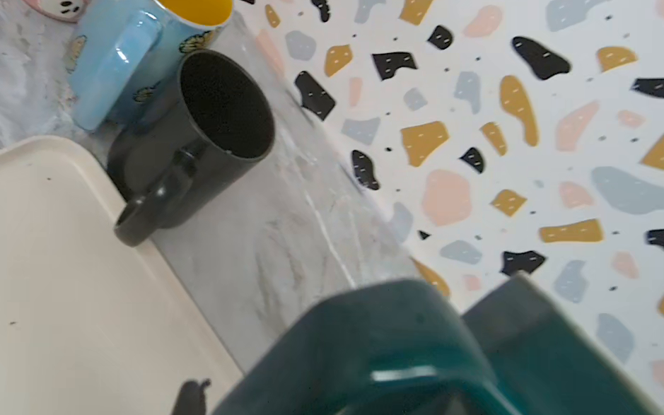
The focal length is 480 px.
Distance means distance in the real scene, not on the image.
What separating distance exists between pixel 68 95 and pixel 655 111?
47.6 cm

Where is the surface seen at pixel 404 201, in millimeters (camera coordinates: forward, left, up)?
(579, -75, 11)

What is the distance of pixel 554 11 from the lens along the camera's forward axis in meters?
0.448

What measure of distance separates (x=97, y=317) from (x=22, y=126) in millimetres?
130

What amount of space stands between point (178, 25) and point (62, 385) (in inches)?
7.98

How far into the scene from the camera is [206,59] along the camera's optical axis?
302mm

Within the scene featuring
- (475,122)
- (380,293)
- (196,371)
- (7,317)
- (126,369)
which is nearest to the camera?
(380,293)

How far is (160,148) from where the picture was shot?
279 mm

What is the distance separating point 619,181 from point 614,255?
2.74 inches

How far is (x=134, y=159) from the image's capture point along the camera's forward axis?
0.967 ft

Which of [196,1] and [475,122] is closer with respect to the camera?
[196,1]

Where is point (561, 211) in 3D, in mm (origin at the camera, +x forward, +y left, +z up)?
(524, -209, 2)

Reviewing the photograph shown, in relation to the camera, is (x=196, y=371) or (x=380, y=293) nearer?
(x=380, y=293)

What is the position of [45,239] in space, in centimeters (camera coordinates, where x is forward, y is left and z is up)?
(26.6, 17.4, -2.0)

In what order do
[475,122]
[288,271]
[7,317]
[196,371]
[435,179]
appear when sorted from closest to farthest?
1. [7,317]
2. [196,371]
3. [288,271]
4. [475,122]
5. [435,179]

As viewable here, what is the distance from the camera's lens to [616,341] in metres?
0.559

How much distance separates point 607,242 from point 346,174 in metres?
0.246

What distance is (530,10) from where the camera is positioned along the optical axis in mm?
454

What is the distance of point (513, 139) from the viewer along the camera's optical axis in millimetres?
508

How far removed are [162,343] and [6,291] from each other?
100mm

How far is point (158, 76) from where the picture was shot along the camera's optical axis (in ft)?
0.982

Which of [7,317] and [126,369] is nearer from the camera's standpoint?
[7,317]

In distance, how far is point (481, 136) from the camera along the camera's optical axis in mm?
518
